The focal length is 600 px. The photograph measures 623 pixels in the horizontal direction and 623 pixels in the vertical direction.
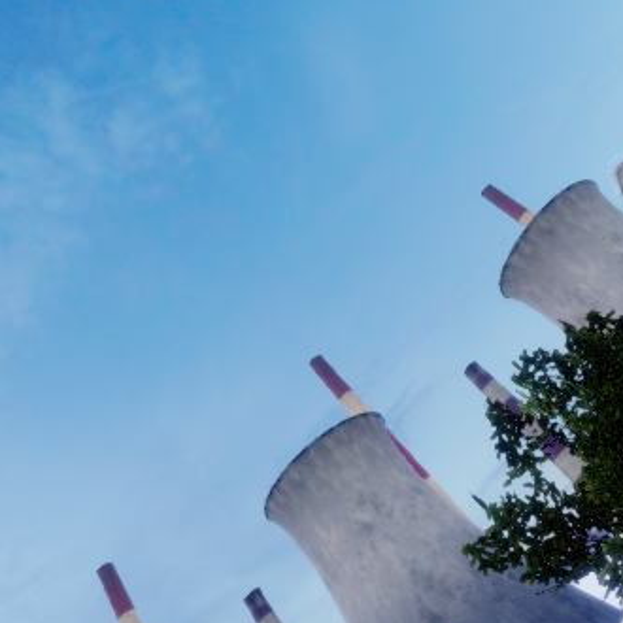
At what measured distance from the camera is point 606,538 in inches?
613

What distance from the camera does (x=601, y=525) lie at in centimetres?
1639

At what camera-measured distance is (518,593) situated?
79212mm

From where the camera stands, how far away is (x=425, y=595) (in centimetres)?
8133

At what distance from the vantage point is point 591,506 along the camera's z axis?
1706 cm
